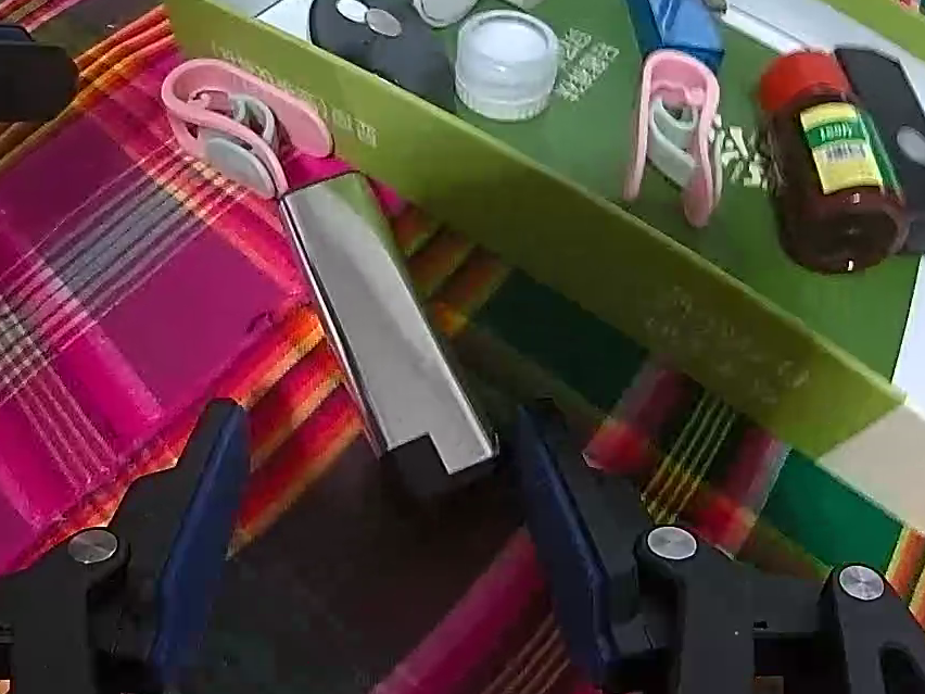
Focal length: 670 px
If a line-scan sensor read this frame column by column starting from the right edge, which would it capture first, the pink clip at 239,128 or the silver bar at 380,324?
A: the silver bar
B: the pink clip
A
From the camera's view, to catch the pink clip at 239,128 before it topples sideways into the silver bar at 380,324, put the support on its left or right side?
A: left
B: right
B
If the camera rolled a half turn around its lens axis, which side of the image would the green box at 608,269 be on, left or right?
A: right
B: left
B
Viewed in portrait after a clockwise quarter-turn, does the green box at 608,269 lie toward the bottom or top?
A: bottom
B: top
A
